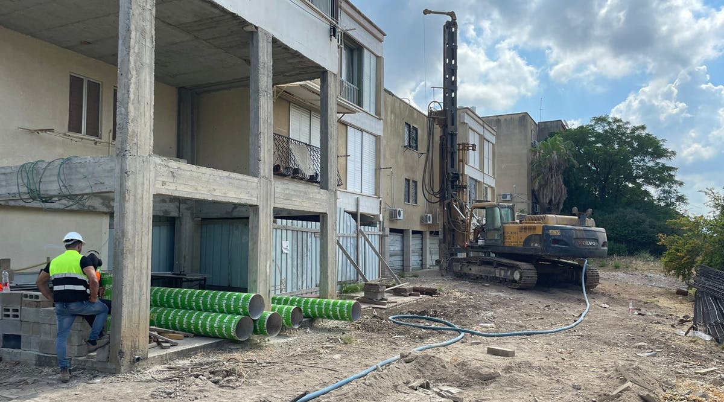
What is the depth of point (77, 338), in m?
7.637
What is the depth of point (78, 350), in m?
7.641
